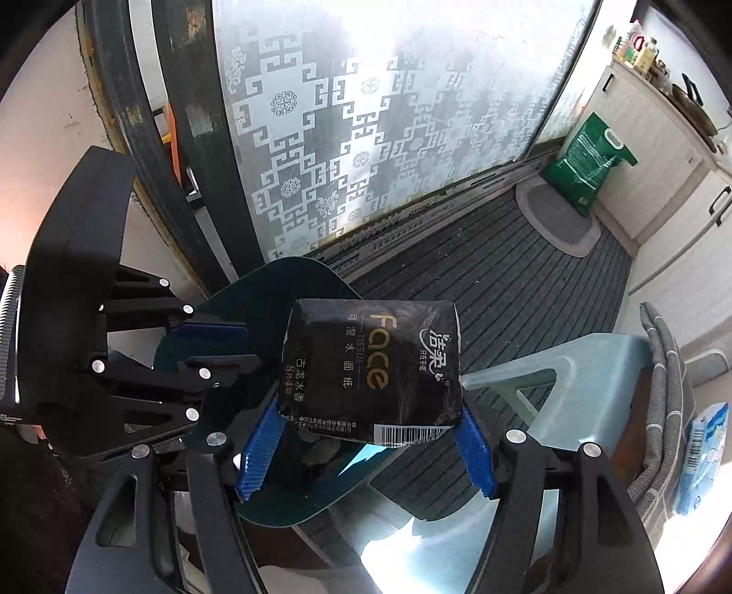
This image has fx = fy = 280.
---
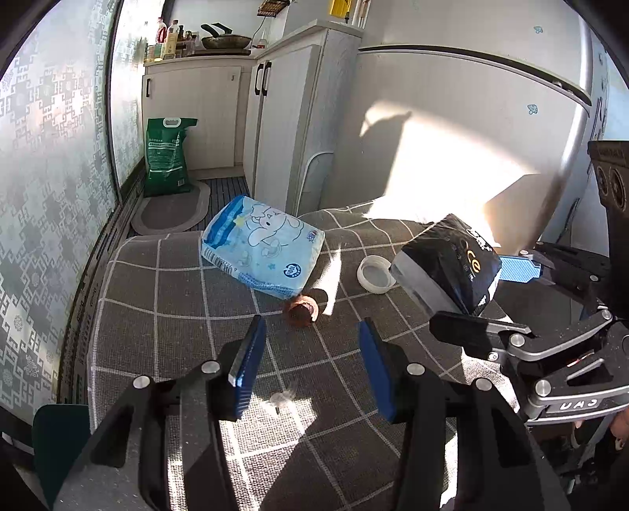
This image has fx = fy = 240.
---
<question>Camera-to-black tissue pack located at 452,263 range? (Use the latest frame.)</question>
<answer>11.3 cm</answer>
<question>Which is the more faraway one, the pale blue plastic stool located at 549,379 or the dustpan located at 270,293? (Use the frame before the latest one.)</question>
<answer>the dustpan</answer>
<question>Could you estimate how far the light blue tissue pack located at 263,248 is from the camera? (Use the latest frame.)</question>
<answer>15.5 cm</answer>
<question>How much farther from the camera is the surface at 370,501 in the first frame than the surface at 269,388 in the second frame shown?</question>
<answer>12.0 cm</answer>
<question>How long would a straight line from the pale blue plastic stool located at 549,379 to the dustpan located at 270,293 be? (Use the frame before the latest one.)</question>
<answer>30.8 cm</answer>
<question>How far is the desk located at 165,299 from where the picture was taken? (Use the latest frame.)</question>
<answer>12.6 cm</answer>
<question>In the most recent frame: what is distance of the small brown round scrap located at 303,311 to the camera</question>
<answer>14.8 cm</answer>
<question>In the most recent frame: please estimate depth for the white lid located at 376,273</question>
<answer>18.8 cm</answer>
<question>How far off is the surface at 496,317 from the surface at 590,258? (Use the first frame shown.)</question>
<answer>57.6 cm</answer>
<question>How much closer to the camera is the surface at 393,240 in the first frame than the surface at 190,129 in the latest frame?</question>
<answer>42.7 cm</answer>
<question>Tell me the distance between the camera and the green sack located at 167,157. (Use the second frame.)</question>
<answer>97.9 cm</answer>
